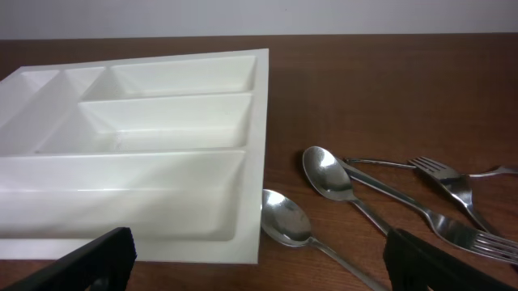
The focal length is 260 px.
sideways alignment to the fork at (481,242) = 19.2 cm to the right
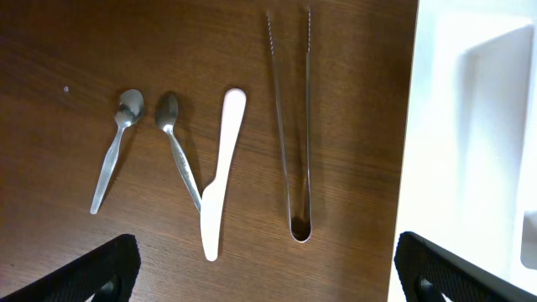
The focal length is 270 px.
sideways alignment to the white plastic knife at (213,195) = 5.6 cm to the left
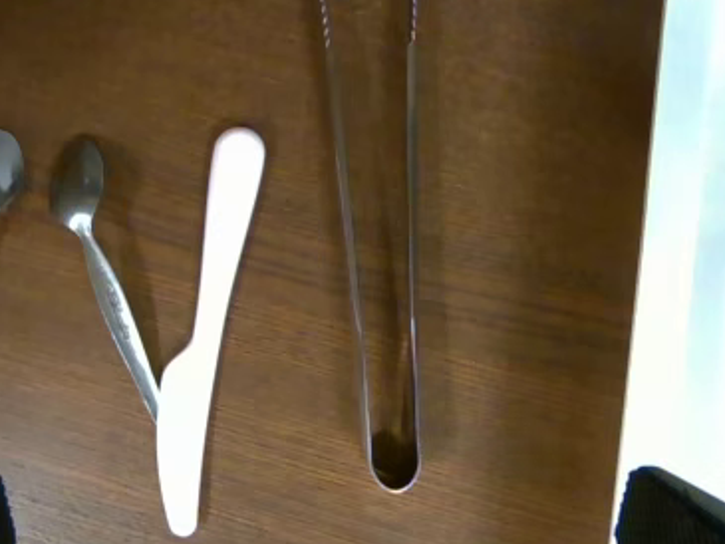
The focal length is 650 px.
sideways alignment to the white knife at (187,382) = 5.6 cm to the left
